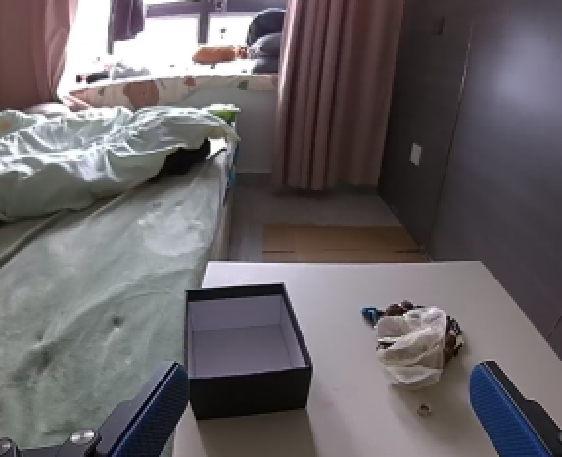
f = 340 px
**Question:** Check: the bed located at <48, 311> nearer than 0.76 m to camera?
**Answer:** yes

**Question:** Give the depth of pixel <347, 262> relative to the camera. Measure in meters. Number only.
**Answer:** 1.28

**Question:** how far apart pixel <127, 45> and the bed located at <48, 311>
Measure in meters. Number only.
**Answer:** 2.62

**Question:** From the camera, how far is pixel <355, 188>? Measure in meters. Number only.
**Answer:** 1.97

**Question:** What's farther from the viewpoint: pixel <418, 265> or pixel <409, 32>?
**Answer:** pixel <409, 32>

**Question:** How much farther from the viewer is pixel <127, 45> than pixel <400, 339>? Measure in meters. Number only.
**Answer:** 1.95

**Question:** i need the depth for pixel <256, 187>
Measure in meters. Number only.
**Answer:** 1.92

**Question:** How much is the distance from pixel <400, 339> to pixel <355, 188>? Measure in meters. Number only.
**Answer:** 1.74

